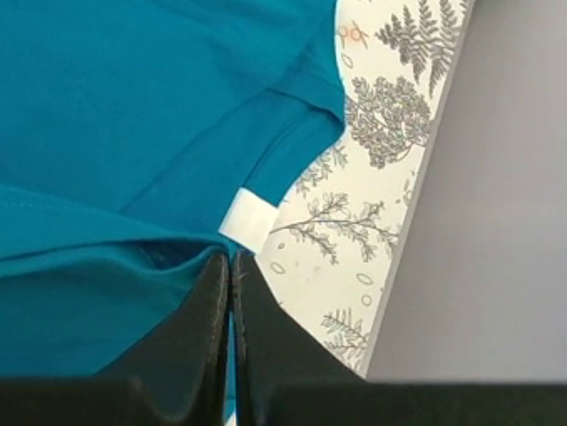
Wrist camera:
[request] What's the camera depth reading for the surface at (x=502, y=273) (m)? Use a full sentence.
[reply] The distance between the camera and the surface at (x=502, y=273) comes out to 0.36 m.
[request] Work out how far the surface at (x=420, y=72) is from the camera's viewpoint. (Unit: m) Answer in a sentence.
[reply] The camera is separated from the surface at (x=420, y=72) by 0.40 m.
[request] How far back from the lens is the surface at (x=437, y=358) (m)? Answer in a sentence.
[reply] The distance between the lens and the surface at (x=437, y=358) is 0.36 m.
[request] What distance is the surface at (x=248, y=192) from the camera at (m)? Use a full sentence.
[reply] The distance between the camera and the surface at (x=248, y=192) comes out to 0.32 m.
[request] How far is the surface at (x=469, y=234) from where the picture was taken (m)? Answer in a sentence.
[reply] The surface at (x=469, y=234) appears at a camera distance of 0.39 m.
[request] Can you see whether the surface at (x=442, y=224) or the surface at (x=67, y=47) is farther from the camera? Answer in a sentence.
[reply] Ranking the surface at (x=442, y=224) and the surface at (x=67, y=47) by depth, the farther comes out as the surface at (x=442, y=224).
